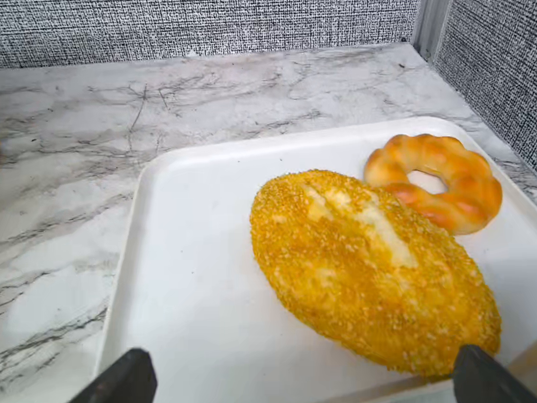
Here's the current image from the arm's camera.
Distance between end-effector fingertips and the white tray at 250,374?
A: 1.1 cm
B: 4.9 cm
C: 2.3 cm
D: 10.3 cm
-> D: 10.3 cm
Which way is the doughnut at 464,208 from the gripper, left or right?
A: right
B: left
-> A: right
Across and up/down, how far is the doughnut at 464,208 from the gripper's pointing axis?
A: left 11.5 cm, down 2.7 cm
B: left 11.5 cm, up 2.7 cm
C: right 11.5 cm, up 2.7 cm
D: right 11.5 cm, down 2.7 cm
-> D: right 11.5 cm, down 2.7 cm
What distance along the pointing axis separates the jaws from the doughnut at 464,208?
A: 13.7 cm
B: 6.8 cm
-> A: 13.7 cm
